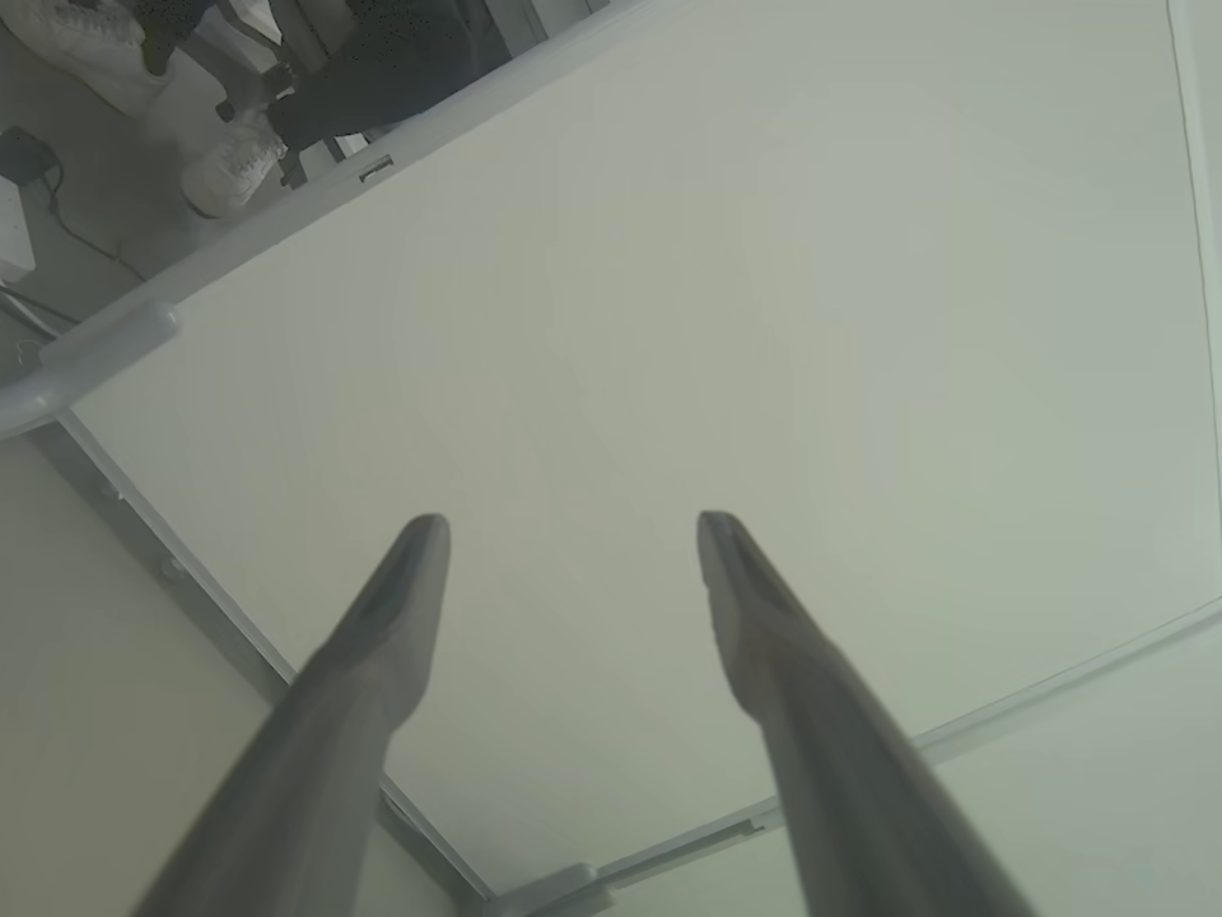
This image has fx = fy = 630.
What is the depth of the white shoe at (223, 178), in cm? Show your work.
Real size ≈ 21.6 cm
Endpoints: (194, 208), (272, 129)
Size in the image = √((272 − 194)² + (208 − 129)²) = 111 px
Depth = focal length × real size / size in the image = 630 × 21.6 / 111 = 122.6 cm
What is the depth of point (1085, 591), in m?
0.75
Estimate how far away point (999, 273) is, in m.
0.60
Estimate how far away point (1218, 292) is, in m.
0.61
